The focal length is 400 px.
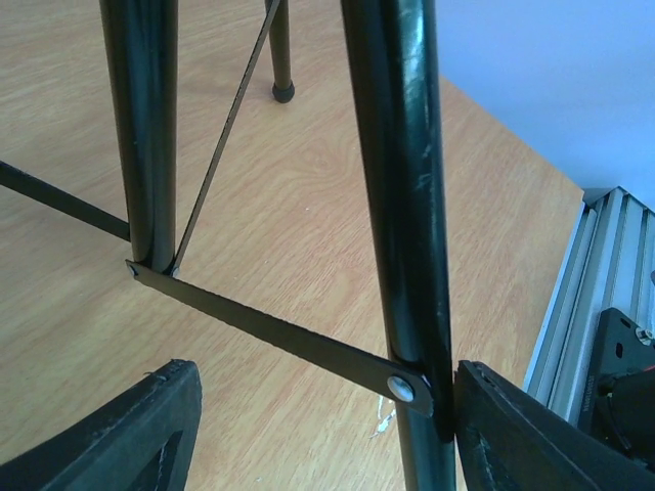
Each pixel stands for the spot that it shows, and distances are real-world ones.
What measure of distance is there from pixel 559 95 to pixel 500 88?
0.07m

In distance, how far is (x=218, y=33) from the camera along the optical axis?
369mm

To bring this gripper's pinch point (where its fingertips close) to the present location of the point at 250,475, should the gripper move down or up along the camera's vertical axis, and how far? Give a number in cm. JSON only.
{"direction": "down", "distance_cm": 8.3}

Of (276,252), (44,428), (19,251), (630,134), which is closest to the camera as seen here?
(44,428)

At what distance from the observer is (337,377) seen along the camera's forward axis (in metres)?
0.24

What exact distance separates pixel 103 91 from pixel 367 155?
28.9cm

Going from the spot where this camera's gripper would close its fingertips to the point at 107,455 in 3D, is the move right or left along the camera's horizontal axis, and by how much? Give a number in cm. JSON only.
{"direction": "left", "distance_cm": 3.2}

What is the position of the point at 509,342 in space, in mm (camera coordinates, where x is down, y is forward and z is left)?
(77, 306, -142)

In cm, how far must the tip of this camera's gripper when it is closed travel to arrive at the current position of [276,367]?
14.5

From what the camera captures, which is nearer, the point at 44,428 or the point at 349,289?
the point at 44,428

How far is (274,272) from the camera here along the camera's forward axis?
263 millimetres

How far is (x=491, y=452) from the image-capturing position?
0.07m

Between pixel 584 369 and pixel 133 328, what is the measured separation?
33.4 centimetres

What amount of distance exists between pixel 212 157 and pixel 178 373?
236mm

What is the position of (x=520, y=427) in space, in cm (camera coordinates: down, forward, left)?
(2.9, 6.3, -3.1)

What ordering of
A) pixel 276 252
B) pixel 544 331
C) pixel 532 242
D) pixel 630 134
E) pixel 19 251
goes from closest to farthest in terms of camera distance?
pixel 19 251, pixel 276 252, pixel 544 331, pixel 532 242, pixel 630 134

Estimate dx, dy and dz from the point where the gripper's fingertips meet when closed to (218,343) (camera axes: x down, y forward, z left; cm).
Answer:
(2.3, 13.2, 6.1)

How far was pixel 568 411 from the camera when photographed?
11.46 inches

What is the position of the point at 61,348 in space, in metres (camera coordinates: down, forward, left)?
(0.053, 0.198, 0.131)

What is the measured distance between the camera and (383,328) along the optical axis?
0.891 ft

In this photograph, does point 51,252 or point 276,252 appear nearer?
point 51,252

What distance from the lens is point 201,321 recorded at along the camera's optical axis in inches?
9.06

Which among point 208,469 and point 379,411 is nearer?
point 208,469

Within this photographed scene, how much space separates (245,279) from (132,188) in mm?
118

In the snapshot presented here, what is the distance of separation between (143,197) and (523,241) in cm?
34.2

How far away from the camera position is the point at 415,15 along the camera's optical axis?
0.06 m

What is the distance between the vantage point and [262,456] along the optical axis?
206 mm
